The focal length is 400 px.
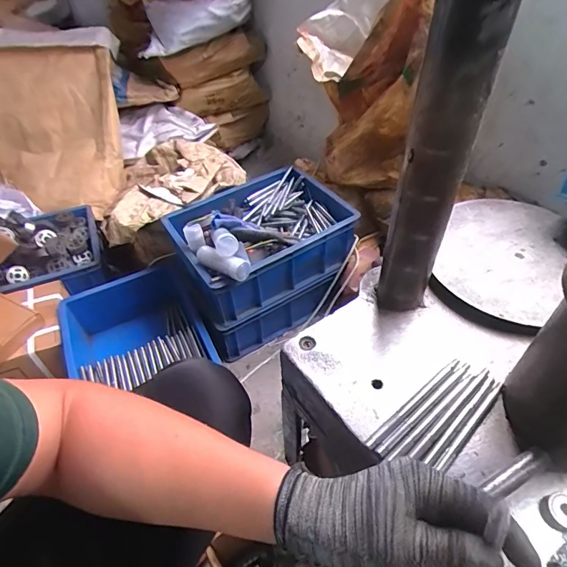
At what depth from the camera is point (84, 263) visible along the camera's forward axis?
1116mm

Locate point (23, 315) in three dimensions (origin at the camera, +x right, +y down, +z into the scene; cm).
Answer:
(-60.4, 7.4, 93.7)

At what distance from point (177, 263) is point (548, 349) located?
890 millimetres

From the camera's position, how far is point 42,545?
0.47 metres

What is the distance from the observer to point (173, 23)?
1212mm

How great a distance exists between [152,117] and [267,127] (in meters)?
0.48

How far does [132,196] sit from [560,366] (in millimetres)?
998

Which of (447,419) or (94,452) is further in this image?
(447,419)

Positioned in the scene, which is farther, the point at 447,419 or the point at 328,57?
the point at 328,57

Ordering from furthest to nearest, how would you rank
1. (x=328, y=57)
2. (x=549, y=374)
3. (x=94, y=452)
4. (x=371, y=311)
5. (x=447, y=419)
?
(x=328, y=57)
(x=371, y=311)
(x=447, y=419)
(x=549, y=374)
(x=94, y=452)

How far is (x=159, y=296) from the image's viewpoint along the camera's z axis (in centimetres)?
103.5

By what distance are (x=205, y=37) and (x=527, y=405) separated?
1372 millimetres

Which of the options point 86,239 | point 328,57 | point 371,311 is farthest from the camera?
point 86,239

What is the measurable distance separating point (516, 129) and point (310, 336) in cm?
77.4

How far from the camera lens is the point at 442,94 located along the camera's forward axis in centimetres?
35.2

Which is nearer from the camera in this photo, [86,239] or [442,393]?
[442,393]

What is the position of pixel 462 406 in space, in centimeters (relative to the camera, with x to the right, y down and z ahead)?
(19.9, 13.7, 45.1)

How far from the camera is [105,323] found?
1.07m

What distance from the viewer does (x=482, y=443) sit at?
0.43 meters

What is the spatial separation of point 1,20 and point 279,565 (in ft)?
6.45

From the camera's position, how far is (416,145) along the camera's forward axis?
39.6cm

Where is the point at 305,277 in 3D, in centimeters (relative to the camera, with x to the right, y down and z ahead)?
(5.5, -1.5, 101.0)

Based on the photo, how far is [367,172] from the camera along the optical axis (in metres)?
1.10
